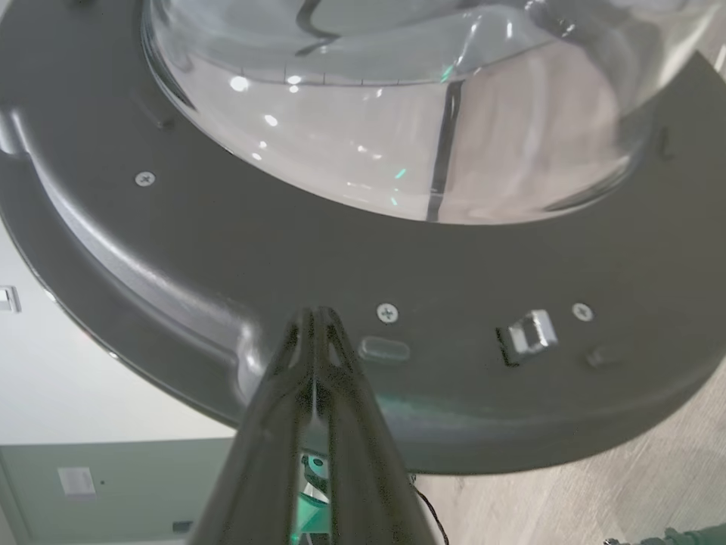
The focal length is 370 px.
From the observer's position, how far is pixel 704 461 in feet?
1.60

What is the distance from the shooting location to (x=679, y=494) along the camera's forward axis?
0.51m

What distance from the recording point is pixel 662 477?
0.53 m

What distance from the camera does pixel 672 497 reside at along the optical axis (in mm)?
520

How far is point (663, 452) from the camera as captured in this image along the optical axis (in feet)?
1.75
